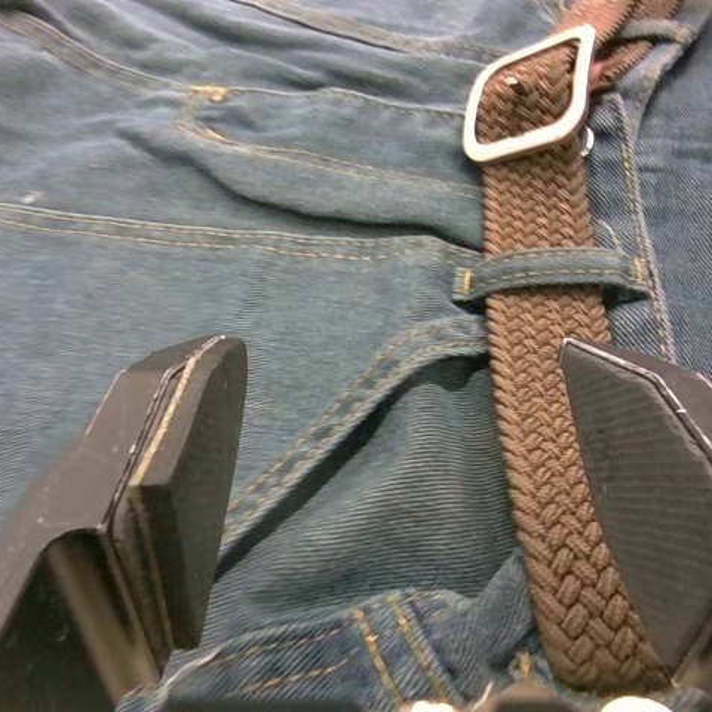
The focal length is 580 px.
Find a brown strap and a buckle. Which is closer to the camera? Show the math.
Brown strap: pixel (600, 651), depth ≈ 9.3 cm
Buckle: pixel (543, 137), depth ≈ 16.3 cm
Comparison: 9.3 < 16.3
Answer: brown strap
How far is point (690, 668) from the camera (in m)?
0.067
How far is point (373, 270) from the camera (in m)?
0.161
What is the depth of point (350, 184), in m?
0.176
